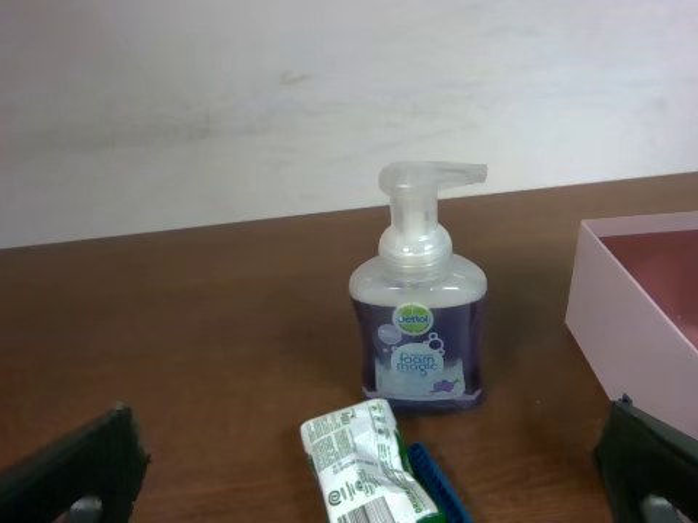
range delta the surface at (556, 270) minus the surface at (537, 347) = 9 centimetres
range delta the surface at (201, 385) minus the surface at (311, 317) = -6 centimetres
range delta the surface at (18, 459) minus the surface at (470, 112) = -25 centimetres
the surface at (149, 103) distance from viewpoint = 56 centimetres
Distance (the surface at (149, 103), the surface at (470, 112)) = 38 centimetres
